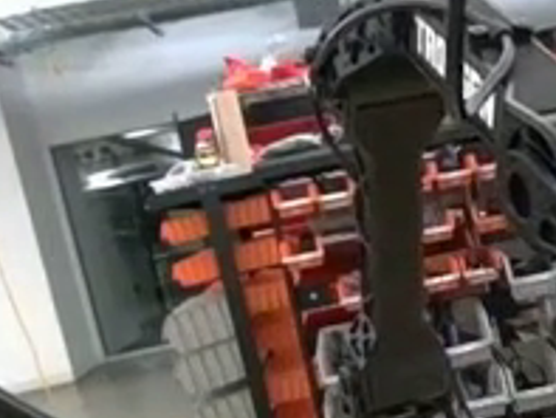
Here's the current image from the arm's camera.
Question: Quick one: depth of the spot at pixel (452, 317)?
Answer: 2.22 meters

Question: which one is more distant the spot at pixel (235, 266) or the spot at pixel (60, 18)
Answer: The spot at pixel (60, 18)

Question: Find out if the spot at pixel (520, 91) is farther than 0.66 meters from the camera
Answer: No

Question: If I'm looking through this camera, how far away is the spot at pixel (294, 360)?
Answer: 2.40 meters

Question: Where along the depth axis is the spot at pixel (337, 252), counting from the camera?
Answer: 2.26 meters

